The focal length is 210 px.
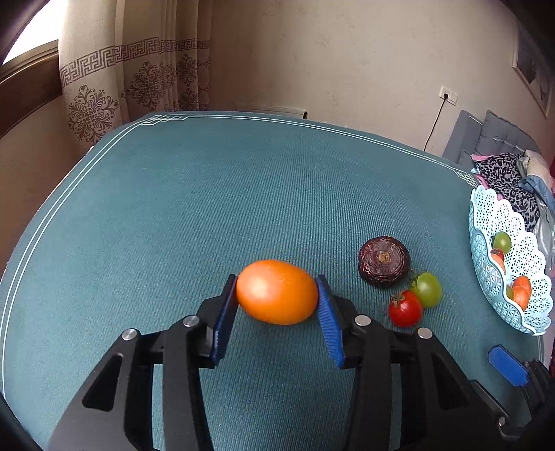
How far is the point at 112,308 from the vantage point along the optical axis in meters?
0.11

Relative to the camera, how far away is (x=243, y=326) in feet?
0.40

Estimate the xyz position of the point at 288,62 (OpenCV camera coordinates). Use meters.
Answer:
(0.073, -0.911, 0.922)

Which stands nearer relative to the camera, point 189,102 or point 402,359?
point 402,359

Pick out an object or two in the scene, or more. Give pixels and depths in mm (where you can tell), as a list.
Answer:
- black cord (435,121)
- orange egg-shaped fruit (277,292): 97 mm
- dark wrinkled fruit (384,260): 140 mm
- teal tablecloth (207,207): 179 mm
- red tomato (405,308): 117 mm
- green tomato (428,289): 124 mm

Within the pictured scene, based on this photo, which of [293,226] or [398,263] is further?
[293,226]

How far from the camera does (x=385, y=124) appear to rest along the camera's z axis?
114.2 centimetres

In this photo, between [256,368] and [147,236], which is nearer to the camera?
[256,368]

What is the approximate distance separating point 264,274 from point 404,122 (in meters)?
1.51

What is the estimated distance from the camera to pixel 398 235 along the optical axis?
18.7 cm

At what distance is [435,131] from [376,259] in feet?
5.33

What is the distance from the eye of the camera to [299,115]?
1.16 m

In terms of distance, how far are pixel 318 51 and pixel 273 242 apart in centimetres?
122.0

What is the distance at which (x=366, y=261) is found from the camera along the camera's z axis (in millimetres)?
145

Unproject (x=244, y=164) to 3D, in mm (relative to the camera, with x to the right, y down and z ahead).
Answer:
(-35, -70, 229)

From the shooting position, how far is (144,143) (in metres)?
0.24

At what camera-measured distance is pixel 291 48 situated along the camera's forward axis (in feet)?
2.81

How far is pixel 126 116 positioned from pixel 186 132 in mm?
317
